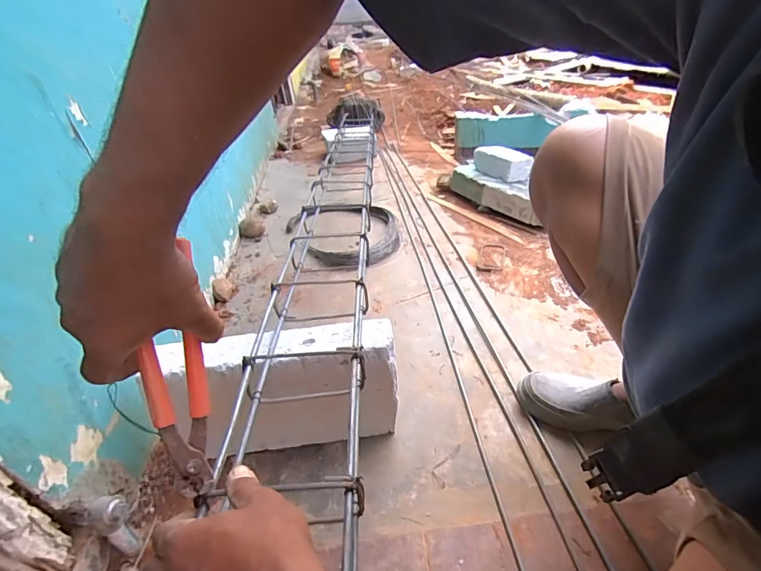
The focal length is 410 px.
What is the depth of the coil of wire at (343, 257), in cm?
127.1
